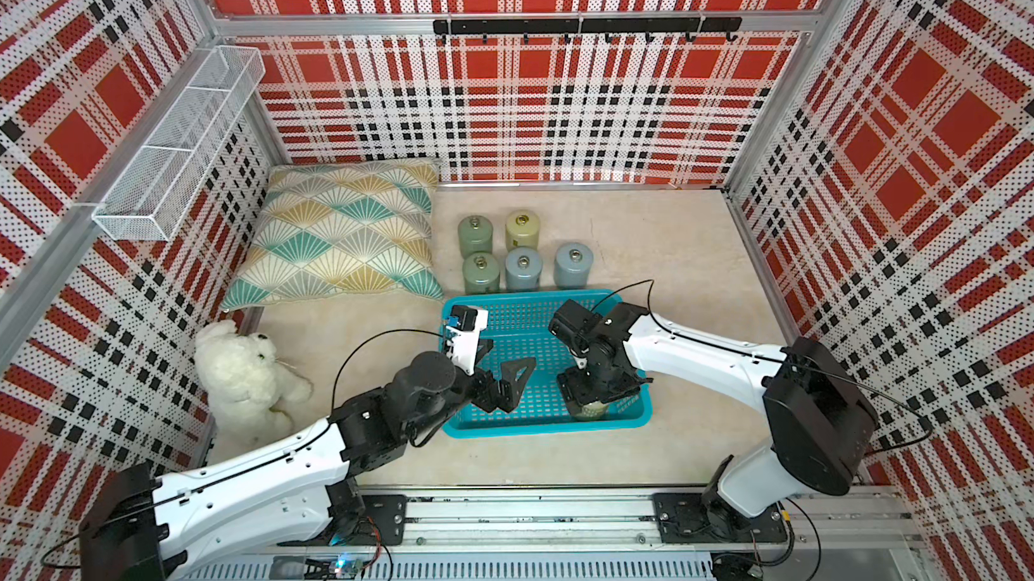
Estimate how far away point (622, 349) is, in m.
0.603
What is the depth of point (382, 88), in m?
1.062
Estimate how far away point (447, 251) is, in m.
1.111
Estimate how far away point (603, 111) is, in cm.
112.4
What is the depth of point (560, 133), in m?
1.177
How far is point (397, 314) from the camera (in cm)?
99.5
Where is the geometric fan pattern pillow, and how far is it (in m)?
(355, 228), 0.936 m
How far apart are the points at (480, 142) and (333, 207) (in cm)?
41.9
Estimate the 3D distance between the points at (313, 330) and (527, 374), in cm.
54.0
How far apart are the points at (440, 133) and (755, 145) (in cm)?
77.9
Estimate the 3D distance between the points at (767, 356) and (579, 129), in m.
0.793
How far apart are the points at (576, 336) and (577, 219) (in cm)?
53.5
